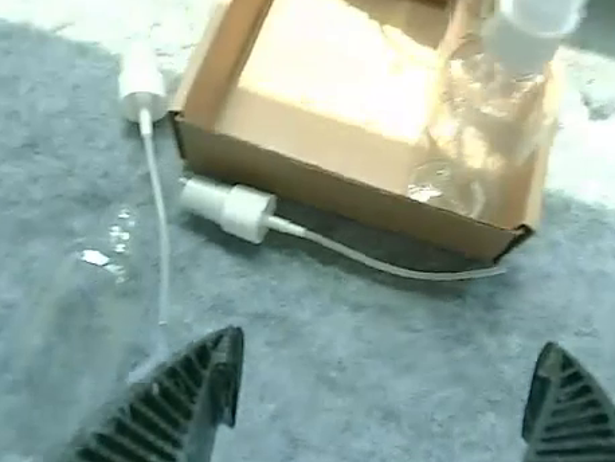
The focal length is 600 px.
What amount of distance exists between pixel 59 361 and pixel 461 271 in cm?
16.9

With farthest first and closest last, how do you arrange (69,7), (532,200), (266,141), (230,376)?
1. (69,7)
2. (266,141)
3. (532,200)
4. (230,376)

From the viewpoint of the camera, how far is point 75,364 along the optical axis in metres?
0.238

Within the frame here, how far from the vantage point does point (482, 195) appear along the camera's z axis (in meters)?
0.272

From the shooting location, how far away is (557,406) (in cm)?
10.1

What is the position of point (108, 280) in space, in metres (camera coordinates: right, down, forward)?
(-0.083, 0.020, 0.251)

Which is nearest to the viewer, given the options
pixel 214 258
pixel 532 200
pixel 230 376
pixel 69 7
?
pixel 230 376

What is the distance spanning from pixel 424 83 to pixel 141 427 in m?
0.244

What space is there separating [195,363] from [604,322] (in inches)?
8.16

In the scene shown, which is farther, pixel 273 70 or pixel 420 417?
pixel 273 70

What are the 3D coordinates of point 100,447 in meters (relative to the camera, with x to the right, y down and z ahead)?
(-0.031, 0.032, 0.089)

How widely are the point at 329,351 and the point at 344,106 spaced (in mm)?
118

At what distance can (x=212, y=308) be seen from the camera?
9.81 inches

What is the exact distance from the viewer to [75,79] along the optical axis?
288mm

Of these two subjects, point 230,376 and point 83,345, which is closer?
point 230,376

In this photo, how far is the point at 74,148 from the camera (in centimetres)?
27.4

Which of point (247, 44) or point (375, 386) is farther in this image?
point (247, 44)

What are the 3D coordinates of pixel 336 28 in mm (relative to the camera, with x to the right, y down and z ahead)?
(15, -103, 309)

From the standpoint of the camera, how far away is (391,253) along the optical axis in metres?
0.263

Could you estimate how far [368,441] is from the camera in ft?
0.765

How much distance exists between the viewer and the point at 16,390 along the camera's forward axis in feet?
0.764

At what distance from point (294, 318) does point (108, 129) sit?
4.88 inches
